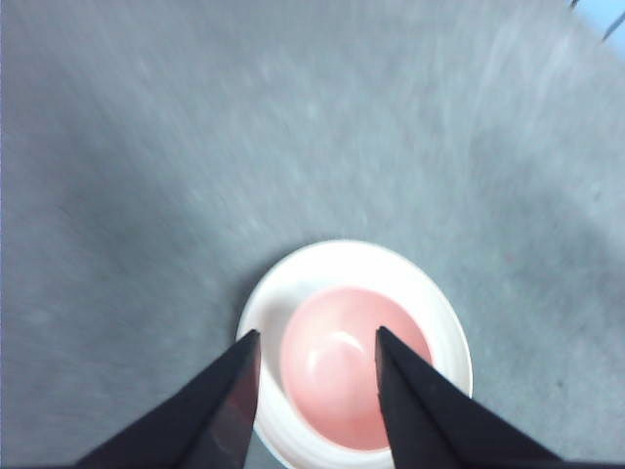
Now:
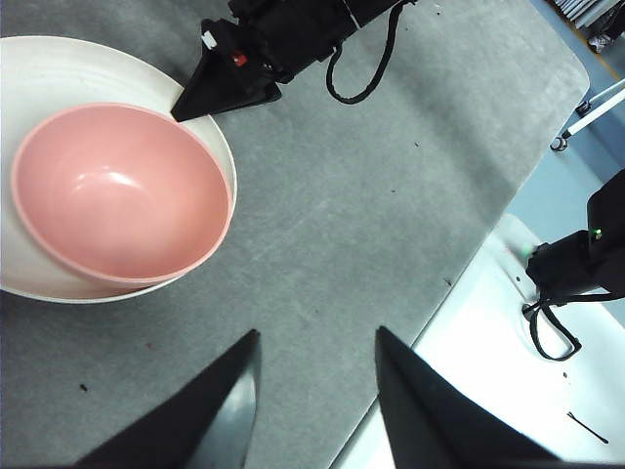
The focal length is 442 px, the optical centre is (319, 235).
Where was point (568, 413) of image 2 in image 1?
out of view
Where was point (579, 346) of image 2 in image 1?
out of view
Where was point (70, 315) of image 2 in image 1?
out of view
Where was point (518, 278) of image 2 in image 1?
out of view
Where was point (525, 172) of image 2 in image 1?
out of view
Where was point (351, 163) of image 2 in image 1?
hidden
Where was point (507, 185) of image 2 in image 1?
out of view
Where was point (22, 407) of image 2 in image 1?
out of view
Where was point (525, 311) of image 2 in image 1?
out of view
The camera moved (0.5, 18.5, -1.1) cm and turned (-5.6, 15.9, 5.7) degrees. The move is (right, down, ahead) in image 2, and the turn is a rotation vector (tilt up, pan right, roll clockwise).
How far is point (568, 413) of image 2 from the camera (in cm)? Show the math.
Match in image 1: out of view, so can't triangulate
Depth by eye ≈ 45.6 cm
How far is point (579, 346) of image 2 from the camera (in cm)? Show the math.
Match in image 1: out of view, so can't triangulate
Depth by eye ≈ 49.5 cm
